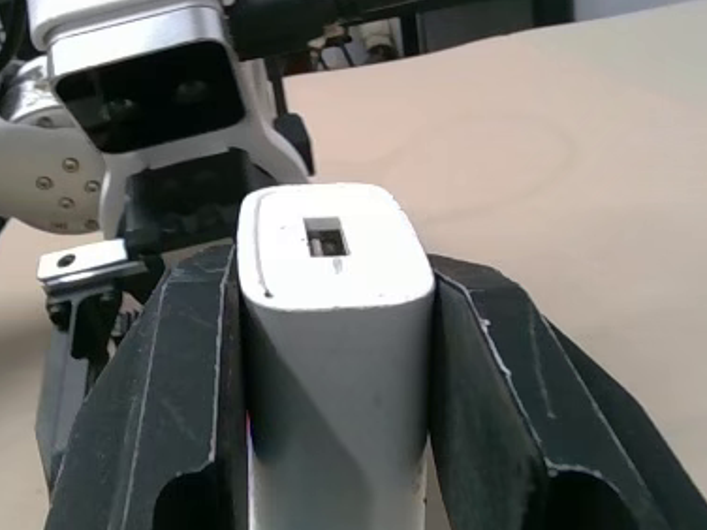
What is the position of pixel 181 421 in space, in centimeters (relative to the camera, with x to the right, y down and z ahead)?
(-1.4, 1.3, 6.2)

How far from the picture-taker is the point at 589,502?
2.56 inches

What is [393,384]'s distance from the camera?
3.38 inches

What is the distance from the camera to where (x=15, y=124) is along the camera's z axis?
241 mm

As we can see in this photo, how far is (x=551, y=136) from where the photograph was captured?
0.462 meters

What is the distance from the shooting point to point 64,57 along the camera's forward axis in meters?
0.145

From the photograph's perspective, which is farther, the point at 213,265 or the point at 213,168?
the point at 213,168

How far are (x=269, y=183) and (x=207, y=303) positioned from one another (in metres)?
0.132

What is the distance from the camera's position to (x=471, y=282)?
0.276ft

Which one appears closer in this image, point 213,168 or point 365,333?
point 365,333

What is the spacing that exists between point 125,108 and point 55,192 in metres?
0.110

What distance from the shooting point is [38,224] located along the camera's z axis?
0.879 ft

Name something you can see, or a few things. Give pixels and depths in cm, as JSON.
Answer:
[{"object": "white charger", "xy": [335, 389], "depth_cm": 8.5}]

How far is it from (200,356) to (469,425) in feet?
0.092

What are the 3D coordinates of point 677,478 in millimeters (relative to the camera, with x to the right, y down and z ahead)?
(27, 17, 66)

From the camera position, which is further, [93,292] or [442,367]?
[93,292]

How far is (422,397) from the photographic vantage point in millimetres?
89

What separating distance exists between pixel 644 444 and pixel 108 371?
4.8cm
